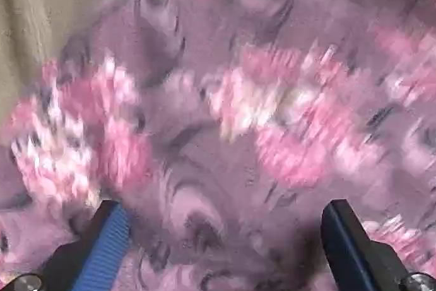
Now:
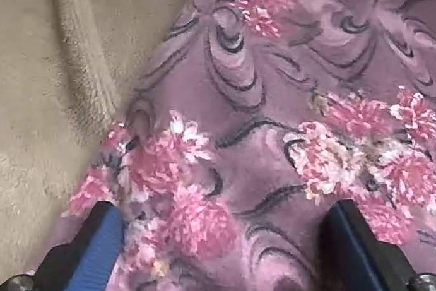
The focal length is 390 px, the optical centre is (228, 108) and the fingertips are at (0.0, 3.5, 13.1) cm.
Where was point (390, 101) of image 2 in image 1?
[304, 54]
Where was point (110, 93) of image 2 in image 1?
[49, 47]
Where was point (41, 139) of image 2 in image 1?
out of view
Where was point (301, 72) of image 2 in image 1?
[222, 25]
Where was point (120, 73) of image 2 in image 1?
[59, 32]
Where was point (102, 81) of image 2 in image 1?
[43, 40]
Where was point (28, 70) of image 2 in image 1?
out of view
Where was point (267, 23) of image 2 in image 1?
out of view
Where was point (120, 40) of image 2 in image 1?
[61, 5]
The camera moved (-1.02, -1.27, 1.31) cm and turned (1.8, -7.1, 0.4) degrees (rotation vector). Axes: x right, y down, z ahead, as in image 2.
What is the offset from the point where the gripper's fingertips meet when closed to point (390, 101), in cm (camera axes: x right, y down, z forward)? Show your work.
Same point in image 1: (304, 54)
Lens distortion: too large to triangulate
Depth ≈ 14.1 cm
Right of the camera ≈ 6.2 cm
Down from the camera ≈ -0.2 cm
Offset = (right, down, depth) − fingertips = (6.2, -0.2, 14.1) − (0.0, 3.5, 13.1) = (6.2, -3.7, 1.0) cm
Between the fingers? no
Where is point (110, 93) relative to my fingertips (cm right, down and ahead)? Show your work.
Same point in image 1: (49, 47)
Lens distortion: too large to triangulate
Depth ≈ 14.6 cm
Right of the camera ≈ -4.6 cm
Down from the camera ≈ -0.6 cm
Offset = (right, down, depth) − fingertips = (-4.6, -0.6, 14.6) − (0.0, 3.5, 13.1) = (-4.6, -4.1, 1.5) cm
Between the fingers? no
